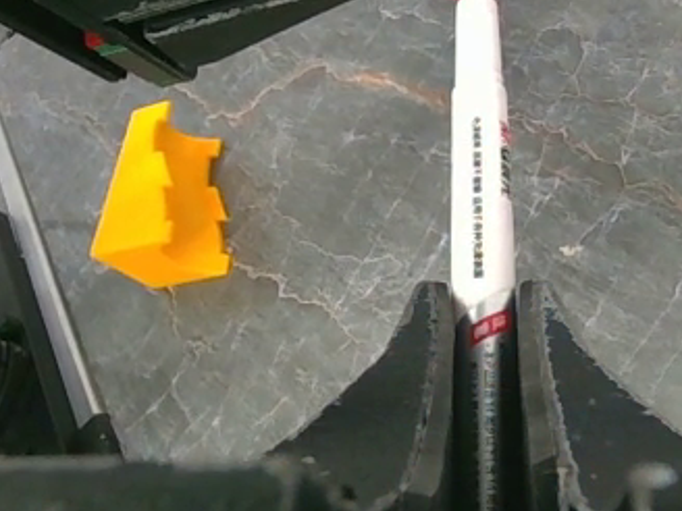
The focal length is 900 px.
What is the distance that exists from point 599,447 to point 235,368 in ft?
0.816

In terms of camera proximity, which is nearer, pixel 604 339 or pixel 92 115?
pixel 604 339

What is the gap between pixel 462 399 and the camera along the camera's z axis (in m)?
0.098

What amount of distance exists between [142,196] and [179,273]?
0.031 metres

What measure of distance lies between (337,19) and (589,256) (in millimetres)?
169

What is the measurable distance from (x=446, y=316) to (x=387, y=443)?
4.1 cm

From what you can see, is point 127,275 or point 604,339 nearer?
point 604,339

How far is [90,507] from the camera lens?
36mm

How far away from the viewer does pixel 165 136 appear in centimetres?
36.2

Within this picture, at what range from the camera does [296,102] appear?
36.3 centimetres

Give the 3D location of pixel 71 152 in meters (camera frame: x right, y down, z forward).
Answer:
(-0.123, -0.049, 0.445)

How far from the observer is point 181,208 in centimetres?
34.4

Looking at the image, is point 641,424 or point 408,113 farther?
point 408,113

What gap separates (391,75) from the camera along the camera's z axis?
0.337 metres

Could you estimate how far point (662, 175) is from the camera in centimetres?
25.0

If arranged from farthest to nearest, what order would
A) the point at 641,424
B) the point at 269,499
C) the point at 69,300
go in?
the point at 69,300, the point at 641,424, the point at 269,499

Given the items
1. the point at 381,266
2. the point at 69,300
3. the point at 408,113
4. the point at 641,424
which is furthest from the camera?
the point at 69,300

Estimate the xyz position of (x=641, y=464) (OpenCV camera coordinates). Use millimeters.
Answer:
(26, 18, 75)

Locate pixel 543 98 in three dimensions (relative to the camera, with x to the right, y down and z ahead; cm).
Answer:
(6.7, -5.2, 28.8)

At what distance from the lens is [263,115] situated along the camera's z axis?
1.223ft

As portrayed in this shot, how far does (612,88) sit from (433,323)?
0.179 meters

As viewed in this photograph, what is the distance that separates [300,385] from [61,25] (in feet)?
0.471

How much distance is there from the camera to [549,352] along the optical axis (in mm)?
106
